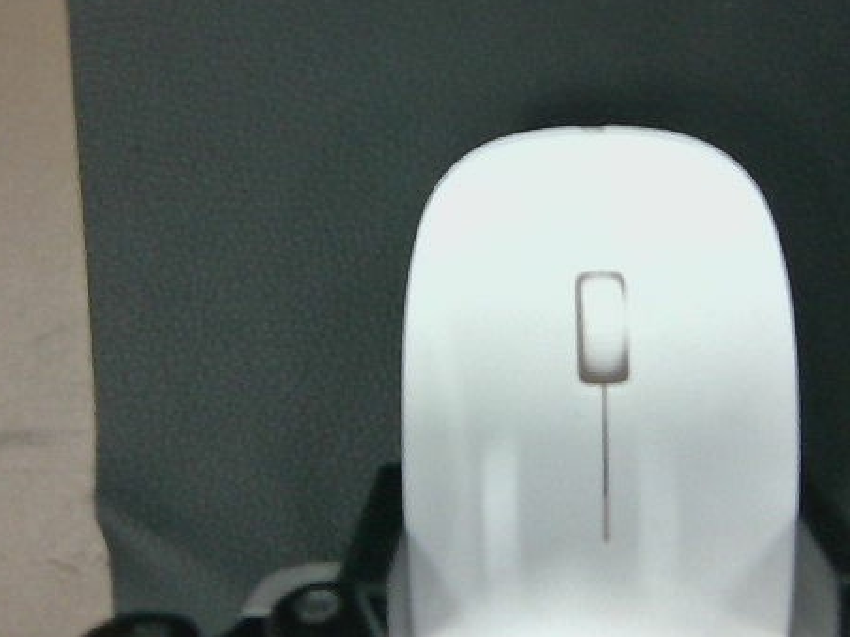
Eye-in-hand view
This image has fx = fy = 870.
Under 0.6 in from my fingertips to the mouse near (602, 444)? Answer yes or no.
no
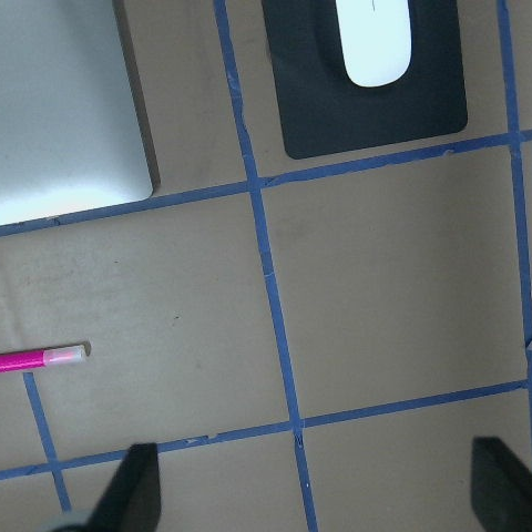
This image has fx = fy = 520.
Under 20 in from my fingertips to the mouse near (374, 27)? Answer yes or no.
yes
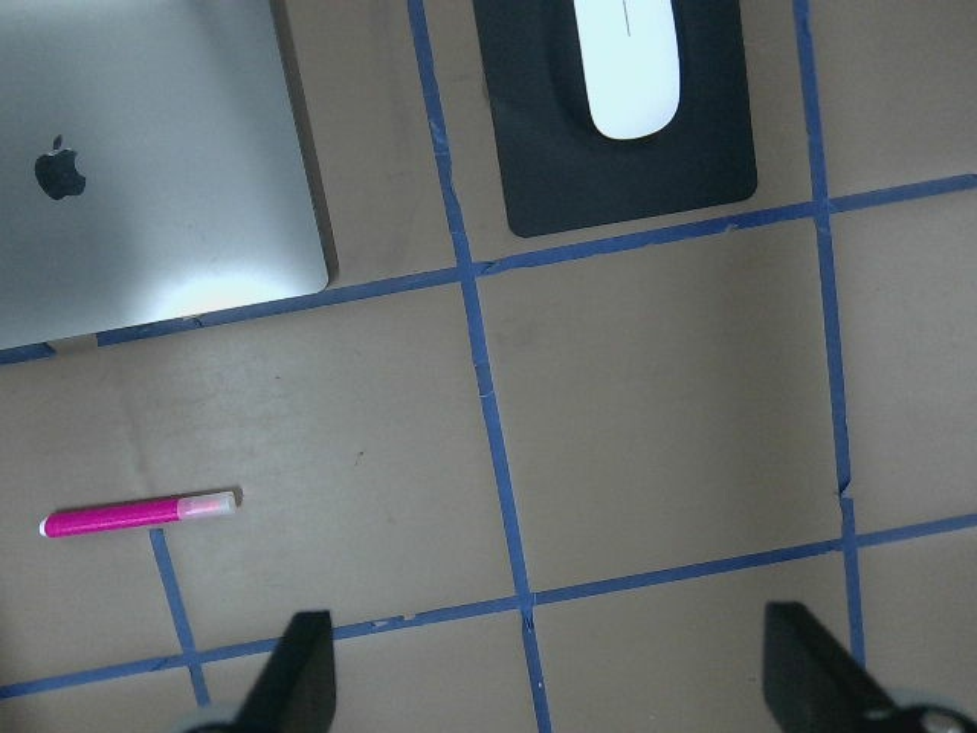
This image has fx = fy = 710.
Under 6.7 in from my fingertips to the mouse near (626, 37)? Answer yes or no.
no
